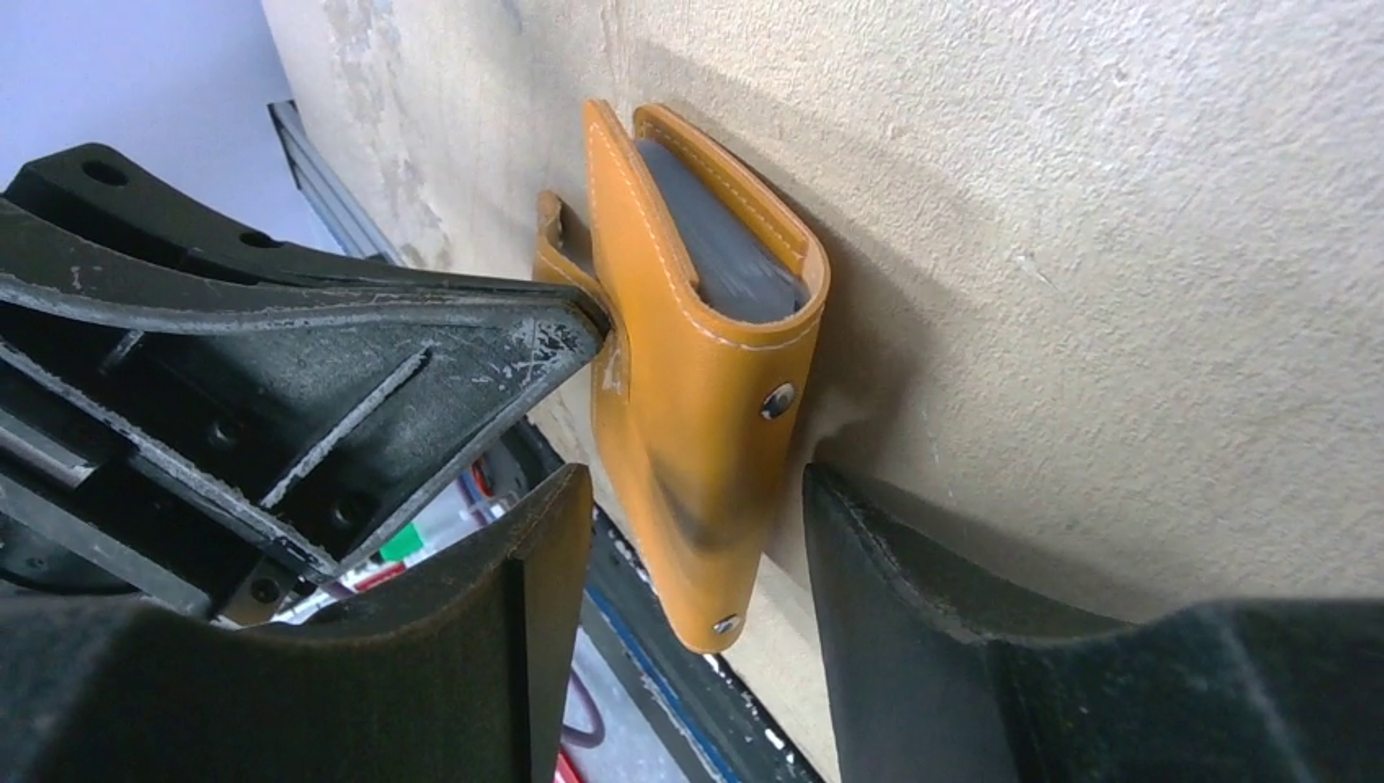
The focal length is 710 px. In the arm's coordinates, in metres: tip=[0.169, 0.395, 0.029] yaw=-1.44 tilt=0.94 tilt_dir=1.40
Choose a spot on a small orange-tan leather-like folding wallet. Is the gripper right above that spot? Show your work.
Small orange-tan leather-like folding wallet: at (704, 269)
Where the gripper would land: (697, 475)
Gap right in the image ≈ 0.003 m
Gap up in the image ≈ 0.049 m
Image right, in the arm's axes = (cos(yaw), sin(yaw)) = (cos(-1.44), sin(-1.44)) = (0.130, -0.991)
Image up, in the arm's axes = (-sin(yaw), cos(yaw)) = (0.991, 0.130)
Move = gap right · image right + gap up · image up = 0.003 · (0.130, -0.991) + 0.049 · (0.991, 0.130) = (0.049, 0.003) m
New position = tip + move = (0.169, 0.395) + (0.049, 0.003) = (0.218, 0.398) m
Length of the move = √(0.049² + 0.003²) = 0.049 m
Lined up (within 0.02 m)? 0.049 ≥ 0.02, so no
